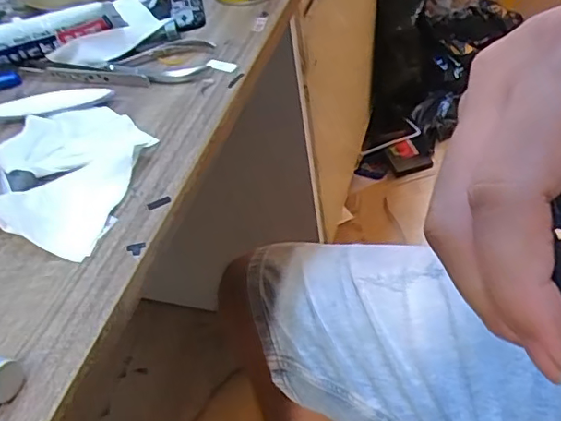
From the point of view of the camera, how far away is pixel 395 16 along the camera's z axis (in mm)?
1292

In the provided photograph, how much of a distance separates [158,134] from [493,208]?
0.255 meters

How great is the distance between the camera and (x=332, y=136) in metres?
1.328

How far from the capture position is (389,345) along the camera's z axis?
43.1cm

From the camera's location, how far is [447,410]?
39.2 centimetres

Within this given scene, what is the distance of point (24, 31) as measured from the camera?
0.417m

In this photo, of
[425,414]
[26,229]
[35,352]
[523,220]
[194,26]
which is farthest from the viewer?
[194,26]

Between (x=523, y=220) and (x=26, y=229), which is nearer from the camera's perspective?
(x=523, y=220)

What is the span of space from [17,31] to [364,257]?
0.330 metres

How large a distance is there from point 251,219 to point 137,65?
1.923 ft

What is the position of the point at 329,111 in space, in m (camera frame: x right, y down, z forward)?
(0.113, -0.228, 1.287)

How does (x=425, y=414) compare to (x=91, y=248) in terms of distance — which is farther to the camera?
(x=425, y=414)

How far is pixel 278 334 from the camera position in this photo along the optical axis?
497 millimetres

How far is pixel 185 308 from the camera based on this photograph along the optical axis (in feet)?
3.810

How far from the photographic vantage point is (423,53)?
1392mm

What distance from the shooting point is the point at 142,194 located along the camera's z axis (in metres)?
0.322

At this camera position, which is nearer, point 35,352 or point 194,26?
point 35,352

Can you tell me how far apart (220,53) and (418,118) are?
112.7cm

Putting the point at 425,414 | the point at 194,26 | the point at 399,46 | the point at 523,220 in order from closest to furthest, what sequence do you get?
the point at 523,220, the point at 425,414, the point at 194,26, the point at 399,46

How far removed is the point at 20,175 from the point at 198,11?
0.218 metres

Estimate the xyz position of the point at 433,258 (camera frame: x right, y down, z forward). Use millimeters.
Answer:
(125, 40, 459)

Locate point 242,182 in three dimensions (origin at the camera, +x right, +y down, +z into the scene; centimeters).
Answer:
(-6.4, -4.7, 93.0)

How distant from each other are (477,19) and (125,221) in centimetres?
137.4
